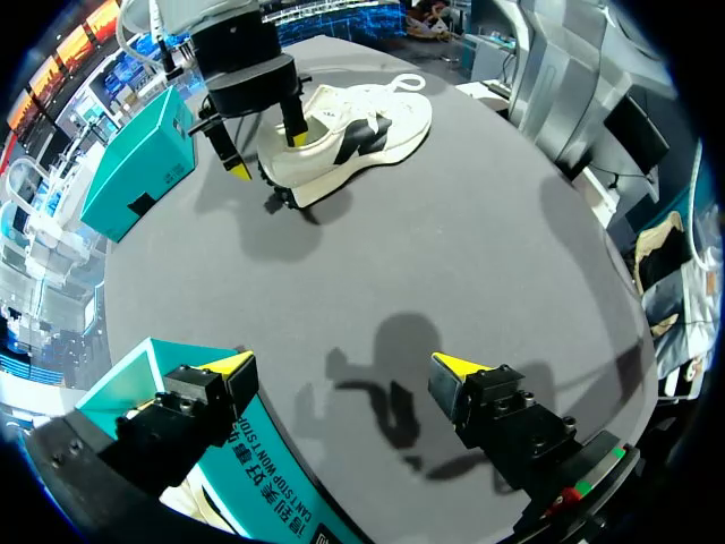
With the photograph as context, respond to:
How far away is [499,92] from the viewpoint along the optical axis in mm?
691

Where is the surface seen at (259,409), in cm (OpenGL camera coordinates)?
(-10.8, -15.7, -22.4)

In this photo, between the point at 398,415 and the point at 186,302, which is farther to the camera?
the point at 186,302

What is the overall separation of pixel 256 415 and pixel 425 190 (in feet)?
1.15

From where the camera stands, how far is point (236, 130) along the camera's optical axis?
0.42 metres

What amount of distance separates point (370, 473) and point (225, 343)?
0.787 feet

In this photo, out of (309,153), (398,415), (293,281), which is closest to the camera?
(398,415)

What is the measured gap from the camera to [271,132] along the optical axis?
233 mm

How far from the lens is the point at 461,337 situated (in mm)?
243

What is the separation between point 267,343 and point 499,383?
258 millimetres

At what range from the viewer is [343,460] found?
210 mm

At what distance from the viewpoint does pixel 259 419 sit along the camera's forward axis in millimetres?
212

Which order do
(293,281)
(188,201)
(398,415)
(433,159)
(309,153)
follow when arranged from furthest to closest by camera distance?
(188,201)
(433,159)
(293,281)
(309,153)
(398,415)

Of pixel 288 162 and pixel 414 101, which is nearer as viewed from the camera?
pixel 288 162

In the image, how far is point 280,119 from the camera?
1.345 feet

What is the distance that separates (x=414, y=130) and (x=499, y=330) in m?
0.29

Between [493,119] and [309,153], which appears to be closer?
[309,153]

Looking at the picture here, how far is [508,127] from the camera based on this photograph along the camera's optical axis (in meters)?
0.34

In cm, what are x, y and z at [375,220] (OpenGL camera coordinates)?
(2.6, 6.5, -30.2)

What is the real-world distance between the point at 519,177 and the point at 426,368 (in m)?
0.33

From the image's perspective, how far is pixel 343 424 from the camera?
0.23 meters

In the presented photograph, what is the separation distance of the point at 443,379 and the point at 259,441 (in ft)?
0.68

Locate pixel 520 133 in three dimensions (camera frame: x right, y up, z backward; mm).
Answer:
(335, 280, -338)
